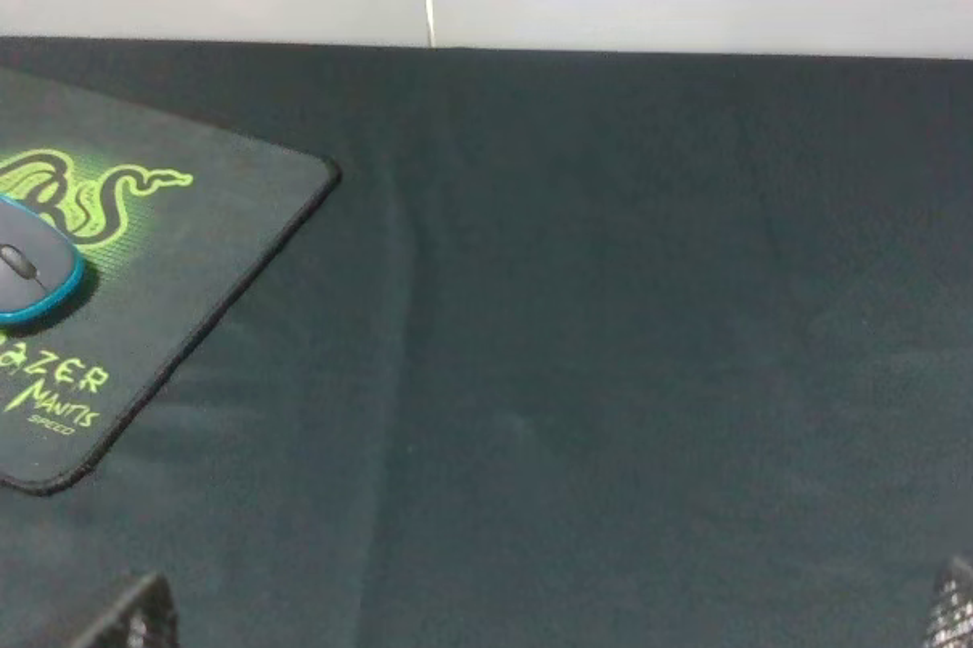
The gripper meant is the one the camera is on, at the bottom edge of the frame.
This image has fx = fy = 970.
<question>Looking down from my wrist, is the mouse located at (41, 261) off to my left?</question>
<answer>yes</answer>
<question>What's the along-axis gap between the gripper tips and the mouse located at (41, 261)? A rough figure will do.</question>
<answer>37cm along the approach axis.</answer>
